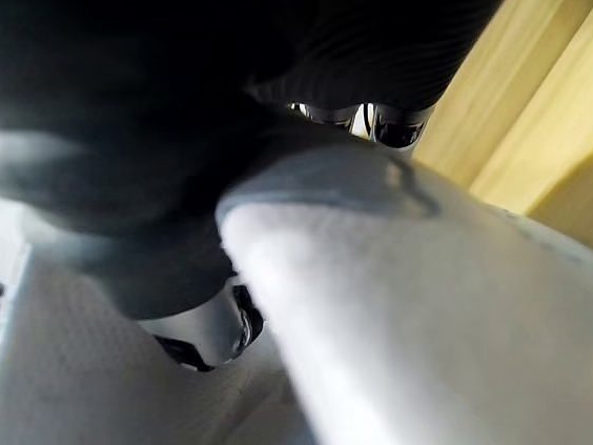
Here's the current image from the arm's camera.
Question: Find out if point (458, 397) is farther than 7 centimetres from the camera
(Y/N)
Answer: N

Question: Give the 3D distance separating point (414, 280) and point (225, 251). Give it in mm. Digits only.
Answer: 31

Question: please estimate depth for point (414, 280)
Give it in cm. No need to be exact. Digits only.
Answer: 4

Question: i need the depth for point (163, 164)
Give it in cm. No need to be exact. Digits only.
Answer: 4

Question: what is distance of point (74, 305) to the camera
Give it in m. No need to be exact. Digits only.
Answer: 0.06

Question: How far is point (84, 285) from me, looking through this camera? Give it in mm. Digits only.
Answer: 60

